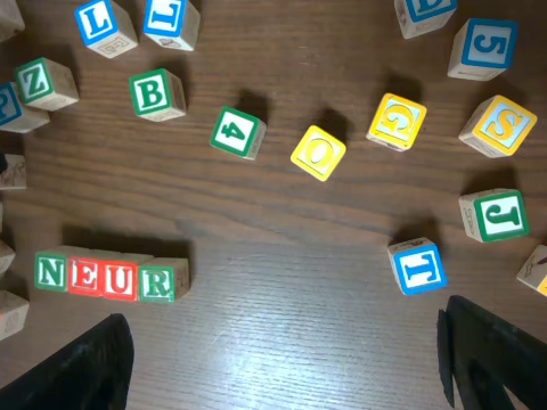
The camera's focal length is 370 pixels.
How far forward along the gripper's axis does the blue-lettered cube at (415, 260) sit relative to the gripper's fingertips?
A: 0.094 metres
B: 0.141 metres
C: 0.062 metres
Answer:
B
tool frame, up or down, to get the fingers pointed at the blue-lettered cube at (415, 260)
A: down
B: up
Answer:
A
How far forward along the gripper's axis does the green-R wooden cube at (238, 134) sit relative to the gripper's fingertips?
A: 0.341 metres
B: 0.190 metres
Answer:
B
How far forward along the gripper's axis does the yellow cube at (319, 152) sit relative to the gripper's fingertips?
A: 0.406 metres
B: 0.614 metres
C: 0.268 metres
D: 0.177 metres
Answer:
D
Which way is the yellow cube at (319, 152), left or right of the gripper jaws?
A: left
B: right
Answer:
B
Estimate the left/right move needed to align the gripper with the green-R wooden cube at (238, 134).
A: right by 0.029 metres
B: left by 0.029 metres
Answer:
B
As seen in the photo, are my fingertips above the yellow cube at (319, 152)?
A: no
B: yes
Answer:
A
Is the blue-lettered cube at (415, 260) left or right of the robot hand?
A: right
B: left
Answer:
A
